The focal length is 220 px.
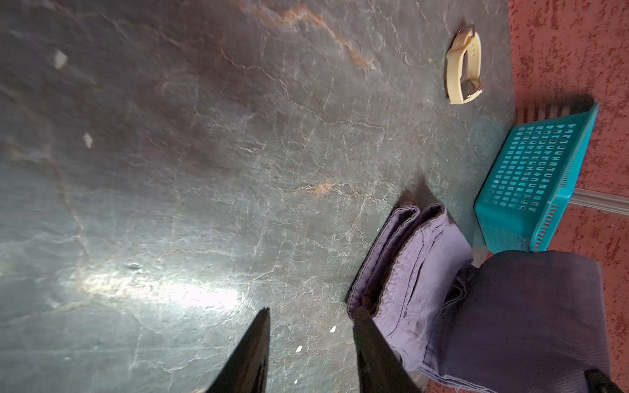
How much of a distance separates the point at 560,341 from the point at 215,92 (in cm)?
45.7

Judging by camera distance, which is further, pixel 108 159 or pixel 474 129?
pixel 474 129

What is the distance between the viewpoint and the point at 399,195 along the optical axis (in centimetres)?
26.8

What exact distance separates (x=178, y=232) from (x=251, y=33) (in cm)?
11.5

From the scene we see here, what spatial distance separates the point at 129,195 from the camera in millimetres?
111

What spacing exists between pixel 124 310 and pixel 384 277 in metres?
0.246

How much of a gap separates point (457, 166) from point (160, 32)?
1.288ft

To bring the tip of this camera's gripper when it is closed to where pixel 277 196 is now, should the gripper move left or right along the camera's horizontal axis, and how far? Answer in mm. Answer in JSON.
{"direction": "left", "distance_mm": 25}

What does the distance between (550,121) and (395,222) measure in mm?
404

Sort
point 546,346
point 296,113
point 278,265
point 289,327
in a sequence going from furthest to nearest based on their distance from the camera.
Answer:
point 546,346 → point 289,327 → point 278,265 → point 296,113

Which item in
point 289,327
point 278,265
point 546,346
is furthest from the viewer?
point 546,346

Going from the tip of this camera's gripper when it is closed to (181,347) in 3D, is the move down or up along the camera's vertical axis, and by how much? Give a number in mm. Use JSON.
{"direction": "down", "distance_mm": 46}

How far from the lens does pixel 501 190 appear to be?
1.374ft

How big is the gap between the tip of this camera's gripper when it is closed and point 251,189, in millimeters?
88

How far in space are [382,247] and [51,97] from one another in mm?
278

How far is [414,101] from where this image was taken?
235mm

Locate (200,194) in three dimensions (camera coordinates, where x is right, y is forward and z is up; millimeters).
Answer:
(-66, 131, 1)

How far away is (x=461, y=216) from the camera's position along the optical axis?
42.5cm

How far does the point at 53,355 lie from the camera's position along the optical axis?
4.31 inches

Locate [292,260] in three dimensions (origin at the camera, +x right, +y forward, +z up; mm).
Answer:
(-17, 190, -52)

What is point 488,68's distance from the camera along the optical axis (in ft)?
1.063

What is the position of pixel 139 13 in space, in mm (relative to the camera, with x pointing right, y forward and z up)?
(-76, 97, 74)

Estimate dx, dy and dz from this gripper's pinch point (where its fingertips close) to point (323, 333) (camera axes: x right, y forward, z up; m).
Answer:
(0.013, 0.154, -0.094)

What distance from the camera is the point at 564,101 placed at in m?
0.415

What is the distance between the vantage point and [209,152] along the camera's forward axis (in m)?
0.128

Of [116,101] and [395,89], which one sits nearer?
[116,101]

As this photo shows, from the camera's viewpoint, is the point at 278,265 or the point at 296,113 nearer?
the point at 296,113
